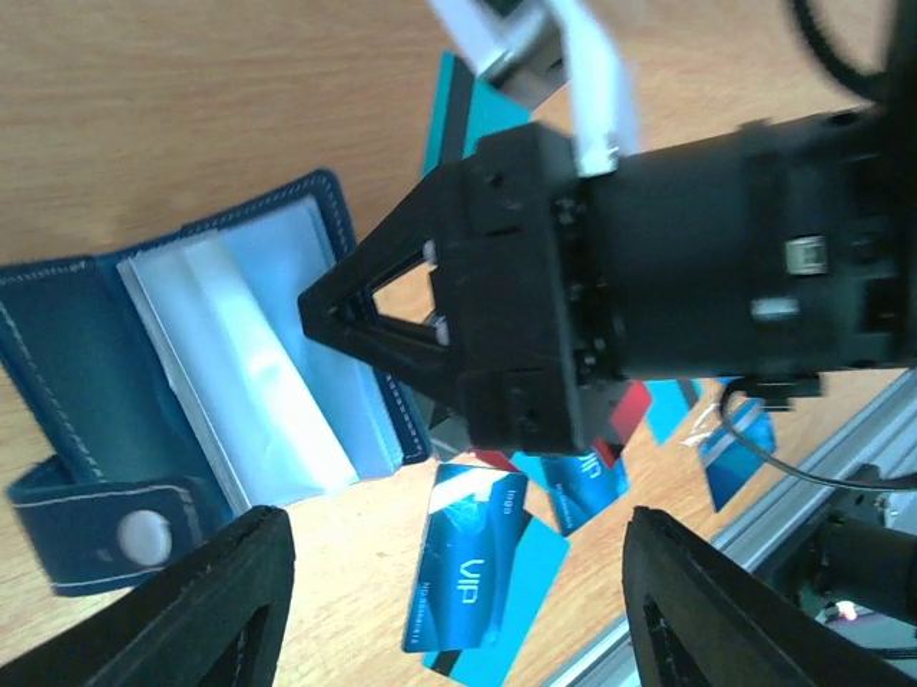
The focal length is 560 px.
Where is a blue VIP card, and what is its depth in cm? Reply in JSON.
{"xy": [473, 536], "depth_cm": 26.5}
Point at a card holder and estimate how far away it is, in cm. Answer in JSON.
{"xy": [78, 351], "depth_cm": 16.2}
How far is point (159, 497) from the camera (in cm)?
14.5
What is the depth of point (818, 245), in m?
0.102
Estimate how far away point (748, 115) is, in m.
0.380
